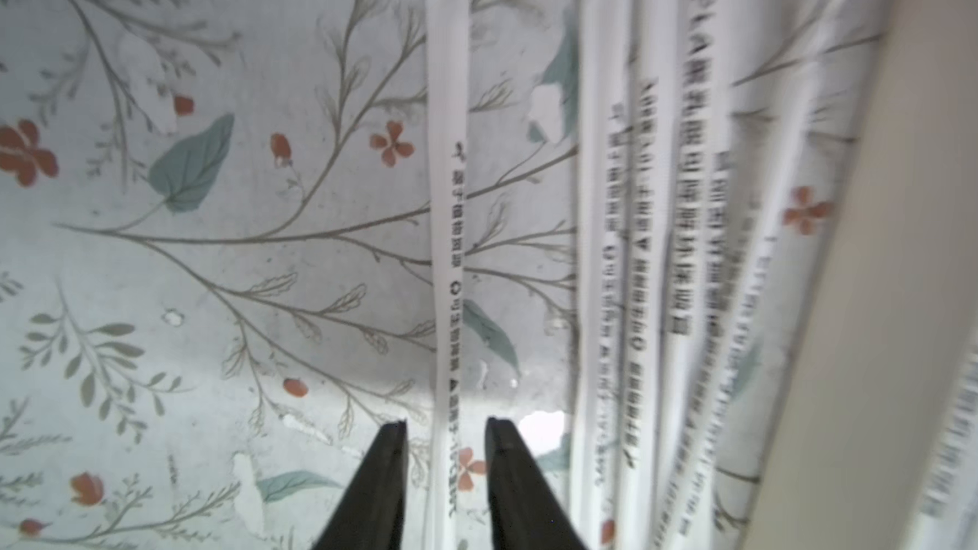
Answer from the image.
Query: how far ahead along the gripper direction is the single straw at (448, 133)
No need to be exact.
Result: 4 cm
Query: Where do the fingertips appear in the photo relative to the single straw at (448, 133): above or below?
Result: below
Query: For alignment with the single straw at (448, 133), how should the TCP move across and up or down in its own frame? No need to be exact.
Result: left 0 cm, then up 6 cm
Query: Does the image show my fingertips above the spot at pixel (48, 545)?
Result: yes
